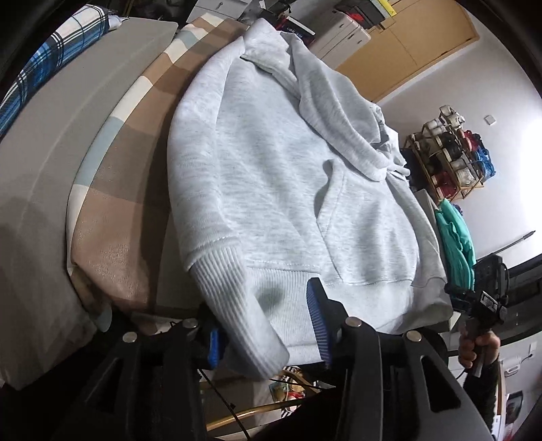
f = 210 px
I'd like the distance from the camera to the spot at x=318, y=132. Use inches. 9.9 inches
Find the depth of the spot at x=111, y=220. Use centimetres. 9.4 centimetres
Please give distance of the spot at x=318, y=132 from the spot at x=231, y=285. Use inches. 9.4 inches
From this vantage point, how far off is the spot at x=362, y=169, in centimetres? 27.1 centimetres
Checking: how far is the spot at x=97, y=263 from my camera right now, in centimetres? 8.2 centimetres
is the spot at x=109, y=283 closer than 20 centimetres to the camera yes
